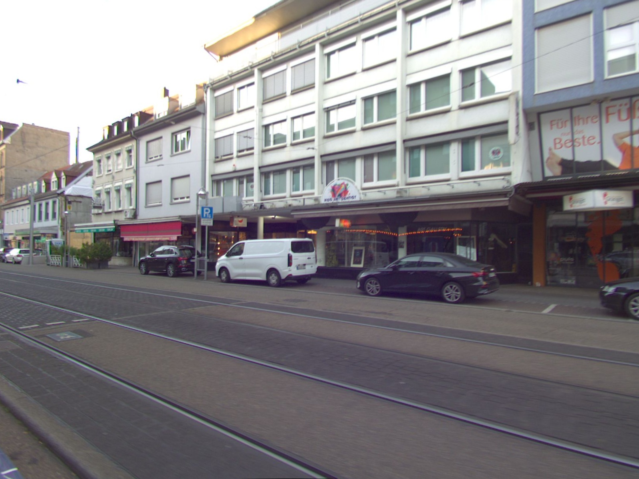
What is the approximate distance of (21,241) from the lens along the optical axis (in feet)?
163

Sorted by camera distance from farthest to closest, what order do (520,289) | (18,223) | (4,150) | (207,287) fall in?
(4,150), (18,223), (207,287), (520,289)

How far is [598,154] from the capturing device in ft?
47.5

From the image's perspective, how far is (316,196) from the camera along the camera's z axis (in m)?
19.9

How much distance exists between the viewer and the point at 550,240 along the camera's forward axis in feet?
53.9

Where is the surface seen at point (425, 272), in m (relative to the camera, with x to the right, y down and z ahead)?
(3.20, 0.96, 12.30)

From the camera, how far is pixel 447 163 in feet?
54.8

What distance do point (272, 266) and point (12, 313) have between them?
9222mm

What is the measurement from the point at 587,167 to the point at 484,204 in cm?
422

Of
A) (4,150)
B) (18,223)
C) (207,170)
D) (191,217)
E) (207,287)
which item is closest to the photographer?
(207,287)

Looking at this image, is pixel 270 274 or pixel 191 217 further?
pixel 191 217

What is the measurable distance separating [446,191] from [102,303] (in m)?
13.1

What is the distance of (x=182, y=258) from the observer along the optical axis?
2074 cm

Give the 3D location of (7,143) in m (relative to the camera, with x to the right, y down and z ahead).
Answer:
(-45.26, -13.55, 54.90)

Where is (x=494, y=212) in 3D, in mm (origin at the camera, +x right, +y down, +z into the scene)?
(6843, -1048, 16140)

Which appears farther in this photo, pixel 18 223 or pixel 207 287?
pixel 18 223

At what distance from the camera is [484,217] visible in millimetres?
15814

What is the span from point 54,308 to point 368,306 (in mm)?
7742

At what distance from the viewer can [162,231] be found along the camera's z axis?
26.0 metres

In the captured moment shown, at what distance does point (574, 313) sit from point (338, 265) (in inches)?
440

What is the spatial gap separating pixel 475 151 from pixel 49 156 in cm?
6524

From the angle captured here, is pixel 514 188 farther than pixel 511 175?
No

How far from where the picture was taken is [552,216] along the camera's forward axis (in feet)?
52.5
